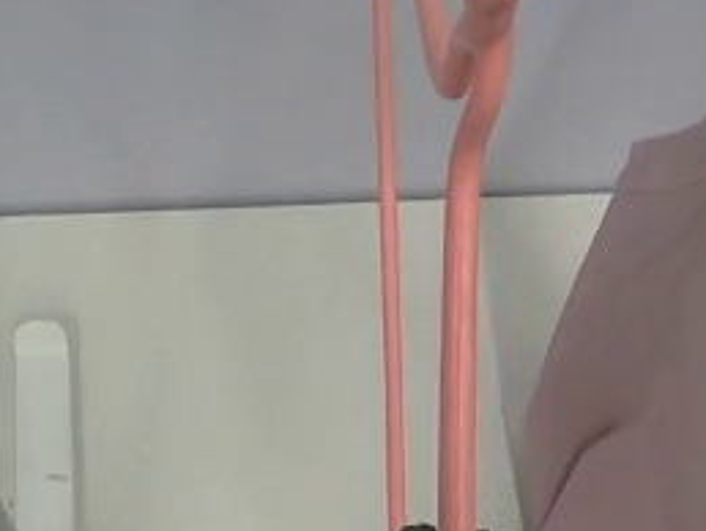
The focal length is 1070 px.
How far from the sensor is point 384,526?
60.2 centimetres

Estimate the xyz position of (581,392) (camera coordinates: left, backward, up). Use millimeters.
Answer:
(-127, -581, -70)

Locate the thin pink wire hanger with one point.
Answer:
[463,299]

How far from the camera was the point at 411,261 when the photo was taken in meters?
0.698

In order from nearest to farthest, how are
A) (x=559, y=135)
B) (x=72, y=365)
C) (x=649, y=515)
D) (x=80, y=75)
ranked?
1. (x=649, y=515)
2. (x=80, y=75)
3. (x=72, y=365)
4. (x=559, y=135)

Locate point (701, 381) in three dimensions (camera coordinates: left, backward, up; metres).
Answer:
(-0.168, -0.498, -0.055)

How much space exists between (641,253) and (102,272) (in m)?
0.334

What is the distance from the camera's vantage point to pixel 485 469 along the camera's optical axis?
0.624 metres

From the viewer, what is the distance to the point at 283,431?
62.9cm

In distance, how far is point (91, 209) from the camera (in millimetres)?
700

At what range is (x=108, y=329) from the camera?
656 mm

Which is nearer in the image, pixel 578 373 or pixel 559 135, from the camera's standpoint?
pixel 578 373

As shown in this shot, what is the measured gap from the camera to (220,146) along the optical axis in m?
0.662

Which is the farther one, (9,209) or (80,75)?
(9,209)

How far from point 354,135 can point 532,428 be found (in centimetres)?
20.6

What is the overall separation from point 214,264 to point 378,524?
19.6cm

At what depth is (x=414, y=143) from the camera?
0.677m

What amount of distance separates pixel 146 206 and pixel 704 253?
0.369 metres
